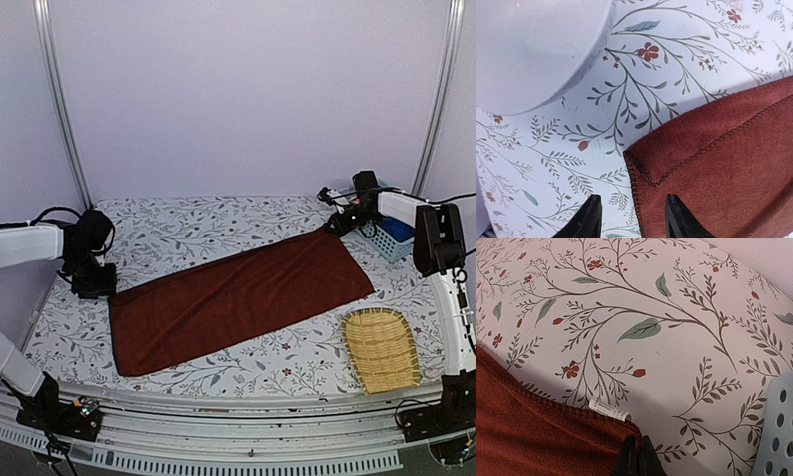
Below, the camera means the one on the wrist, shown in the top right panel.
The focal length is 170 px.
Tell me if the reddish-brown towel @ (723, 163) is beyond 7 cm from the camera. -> Yes.
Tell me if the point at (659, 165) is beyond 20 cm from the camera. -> No.
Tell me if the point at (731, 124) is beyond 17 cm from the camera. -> No.
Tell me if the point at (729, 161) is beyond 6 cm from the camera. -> Yes.
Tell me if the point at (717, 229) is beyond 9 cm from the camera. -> Yes.
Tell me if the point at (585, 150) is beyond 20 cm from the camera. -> No.
